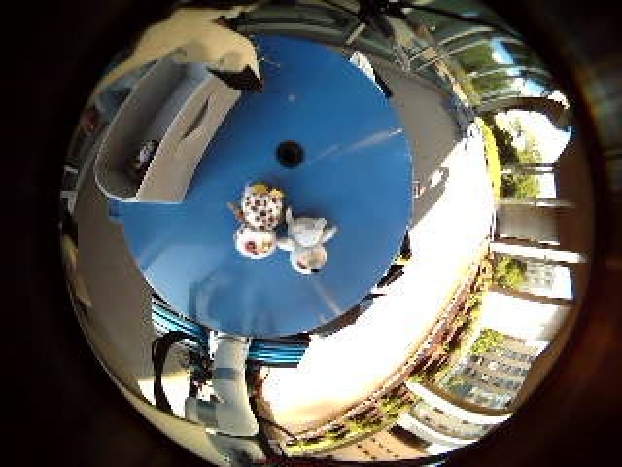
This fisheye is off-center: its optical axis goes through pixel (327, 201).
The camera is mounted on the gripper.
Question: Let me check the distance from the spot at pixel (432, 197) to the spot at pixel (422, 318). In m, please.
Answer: Around 2.655 m.

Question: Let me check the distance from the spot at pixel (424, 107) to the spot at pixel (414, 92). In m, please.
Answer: Around 0.372 m.

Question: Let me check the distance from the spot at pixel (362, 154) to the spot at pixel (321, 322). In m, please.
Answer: Around 0.572 m.

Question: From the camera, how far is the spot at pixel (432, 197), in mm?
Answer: Around 2183 mm.

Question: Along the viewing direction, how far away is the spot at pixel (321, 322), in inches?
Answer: About 16.6 in from the camera.

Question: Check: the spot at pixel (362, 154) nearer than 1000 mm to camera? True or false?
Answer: true

